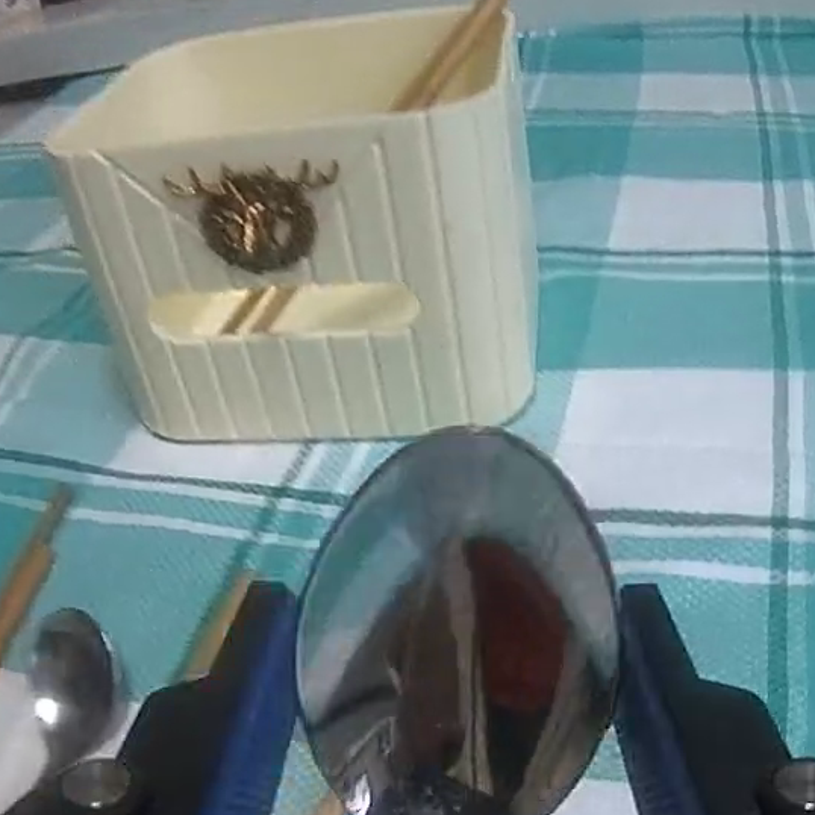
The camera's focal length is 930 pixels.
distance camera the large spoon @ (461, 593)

104 mm

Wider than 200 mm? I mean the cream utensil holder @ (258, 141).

No

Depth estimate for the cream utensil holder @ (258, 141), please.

272 mm

